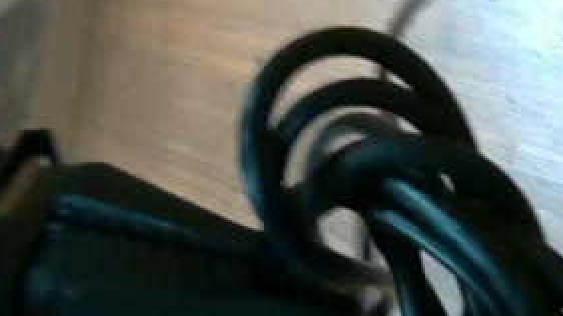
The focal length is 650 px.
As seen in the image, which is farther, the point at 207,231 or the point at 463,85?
the point at 463,85

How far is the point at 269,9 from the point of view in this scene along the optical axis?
1.756 ft

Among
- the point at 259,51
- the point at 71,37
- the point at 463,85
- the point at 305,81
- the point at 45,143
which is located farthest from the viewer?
the point at 71,37

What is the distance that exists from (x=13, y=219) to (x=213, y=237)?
0.047m

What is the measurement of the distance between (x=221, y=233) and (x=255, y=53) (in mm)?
396

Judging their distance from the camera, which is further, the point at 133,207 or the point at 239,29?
the point at 239,29

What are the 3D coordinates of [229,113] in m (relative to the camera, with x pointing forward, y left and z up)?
(0.573, 0.044, 0.039)

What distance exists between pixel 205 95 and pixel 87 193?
45.8cm

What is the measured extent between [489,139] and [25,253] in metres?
0.256

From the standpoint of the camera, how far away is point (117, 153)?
0.795 m

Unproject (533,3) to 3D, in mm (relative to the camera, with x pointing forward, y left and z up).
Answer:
(324, -128, 79)

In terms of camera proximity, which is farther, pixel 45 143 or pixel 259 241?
pixel 45 143

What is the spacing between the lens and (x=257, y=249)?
164 millimetres

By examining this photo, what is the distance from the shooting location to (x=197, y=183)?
0.612 meters

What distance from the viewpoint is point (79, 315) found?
141 mm

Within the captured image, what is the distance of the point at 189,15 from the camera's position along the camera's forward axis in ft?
2.174

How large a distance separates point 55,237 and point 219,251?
0.127ft

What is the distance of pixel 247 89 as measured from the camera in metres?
0.553

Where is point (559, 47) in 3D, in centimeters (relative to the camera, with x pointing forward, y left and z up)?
(30.9, -13.5, 5.4)

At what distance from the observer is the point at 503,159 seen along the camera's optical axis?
0.329 m

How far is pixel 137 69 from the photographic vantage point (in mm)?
763

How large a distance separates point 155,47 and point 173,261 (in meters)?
0.595

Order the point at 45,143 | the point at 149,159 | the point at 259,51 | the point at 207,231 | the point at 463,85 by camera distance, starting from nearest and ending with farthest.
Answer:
the point at 207,231 < the point at 45,143 < the point at 463,85 < the point at 259,51 < the point at 149,159
